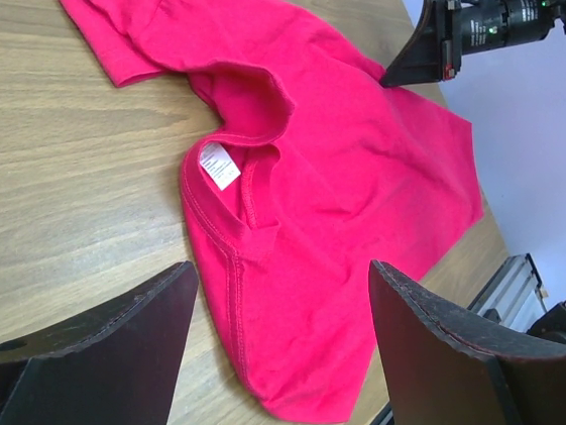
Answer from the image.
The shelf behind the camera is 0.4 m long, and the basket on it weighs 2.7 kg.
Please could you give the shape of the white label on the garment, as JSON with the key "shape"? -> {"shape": "rectangle"}
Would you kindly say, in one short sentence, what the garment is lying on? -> The garment is lying on a surface with a wood grain.
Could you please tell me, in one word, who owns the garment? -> Unknown
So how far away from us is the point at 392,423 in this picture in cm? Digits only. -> 37.4
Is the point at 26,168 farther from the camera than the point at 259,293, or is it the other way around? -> point at 259,293
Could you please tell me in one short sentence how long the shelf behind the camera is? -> The shelf behind the camera is 0.4 m long.
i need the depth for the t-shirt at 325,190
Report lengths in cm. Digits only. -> 38.9
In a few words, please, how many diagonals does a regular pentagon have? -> Five diagonals
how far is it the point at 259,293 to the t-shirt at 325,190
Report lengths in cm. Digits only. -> 13.1
